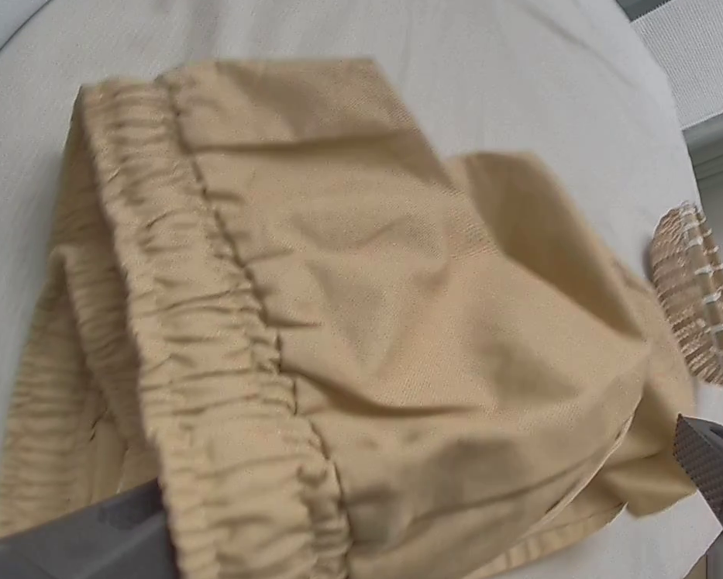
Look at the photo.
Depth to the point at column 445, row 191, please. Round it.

approx. 17 centimeters

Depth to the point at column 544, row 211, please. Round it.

approx. 18 centimeters

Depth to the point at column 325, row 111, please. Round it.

approx. 15 centimeters

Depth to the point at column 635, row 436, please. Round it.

approx. 20 centimeters

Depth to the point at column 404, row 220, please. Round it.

approx. 15 centimeters

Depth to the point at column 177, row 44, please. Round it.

approx. 17 centimeters

